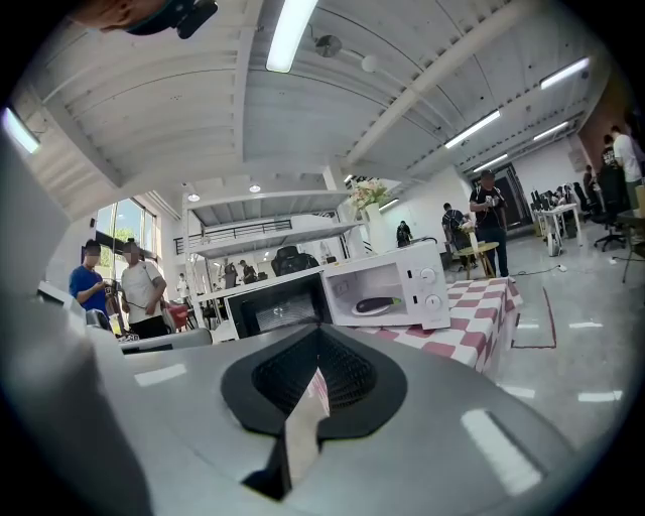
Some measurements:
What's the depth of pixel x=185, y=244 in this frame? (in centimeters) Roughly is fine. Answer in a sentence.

Seen from the camera, pixel x=185, y=244 lies at a depth of 107 centimeters.

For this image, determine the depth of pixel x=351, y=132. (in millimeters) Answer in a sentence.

In camera coordinates, pixel x=351, y=132 has a depth of 2083 millimeters.

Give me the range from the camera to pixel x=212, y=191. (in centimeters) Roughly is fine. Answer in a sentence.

From where the picture was taken, pixel x=212, y=191 is about 449 centimeters away.

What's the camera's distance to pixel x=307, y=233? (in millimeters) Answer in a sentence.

Looking through the camera, pixel x=307, y=233 is about 1744 millimeters away.

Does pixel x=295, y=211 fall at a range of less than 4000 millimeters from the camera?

Yes

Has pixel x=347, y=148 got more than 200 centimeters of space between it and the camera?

Yes

